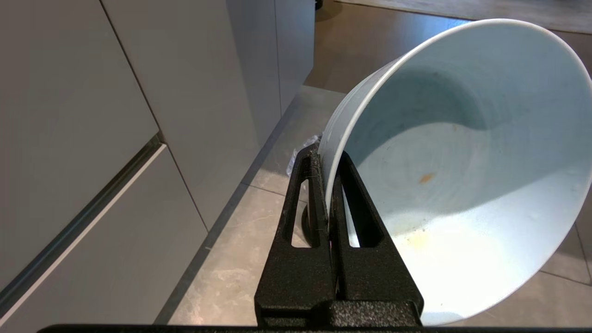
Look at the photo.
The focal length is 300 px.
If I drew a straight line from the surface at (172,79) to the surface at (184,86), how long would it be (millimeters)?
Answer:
34 mm
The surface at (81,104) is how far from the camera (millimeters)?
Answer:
361 mm
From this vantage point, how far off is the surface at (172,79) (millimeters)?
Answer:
496 mm
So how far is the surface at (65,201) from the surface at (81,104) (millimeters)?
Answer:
125 mm
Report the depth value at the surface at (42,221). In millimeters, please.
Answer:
358 mm
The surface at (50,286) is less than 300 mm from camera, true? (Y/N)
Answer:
N
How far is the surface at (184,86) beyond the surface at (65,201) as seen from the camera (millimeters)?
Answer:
151 mm
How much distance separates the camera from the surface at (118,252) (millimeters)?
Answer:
481 mm
